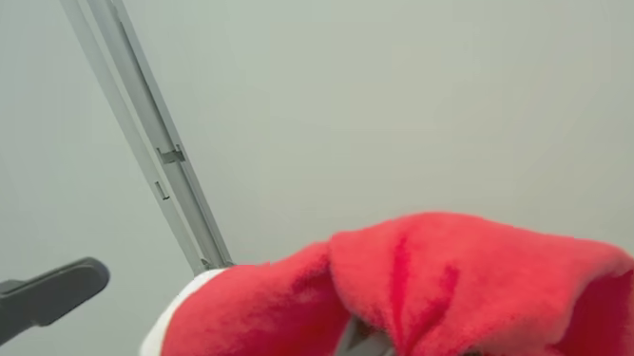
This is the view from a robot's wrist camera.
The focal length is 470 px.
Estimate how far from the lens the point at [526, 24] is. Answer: 573mm or so.
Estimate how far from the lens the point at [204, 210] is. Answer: 1016mm or so.
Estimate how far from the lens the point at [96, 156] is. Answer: 813mm or so.
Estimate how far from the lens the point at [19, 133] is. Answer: 729mm or so.
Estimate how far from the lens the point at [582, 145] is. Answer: 581mm or so.
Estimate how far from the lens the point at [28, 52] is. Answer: 756mm or so.
